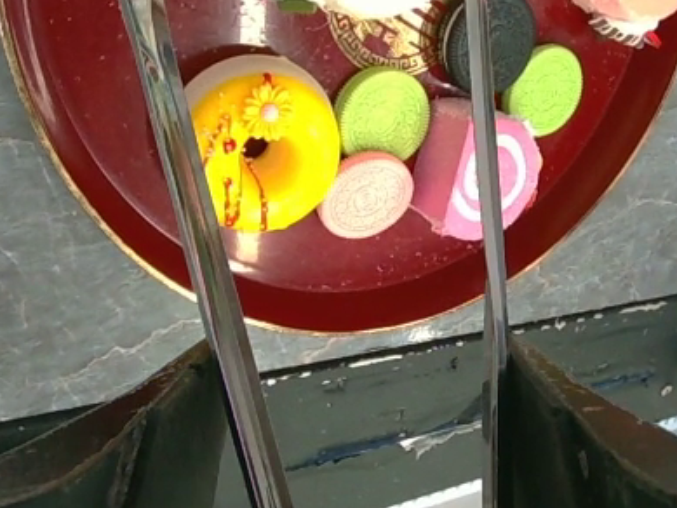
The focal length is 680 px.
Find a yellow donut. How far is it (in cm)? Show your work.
Location: (256, 100)
Edges: (248, 56), (289, 225)
Span in the image = √((289 - 248)² + (225 - 56)²) = 174 px
True span ≈ 6.5 cm
Distance = focal length × true span / span in the image = 680 × 6.5 / 174 = 25.4 cm
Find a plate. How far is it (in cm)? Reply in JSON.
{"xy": [301, 279], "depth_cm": 32.2}
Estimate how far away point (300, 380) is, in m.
0.353
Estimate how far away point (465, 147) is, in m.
0.288
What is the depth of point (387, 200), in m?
0.308
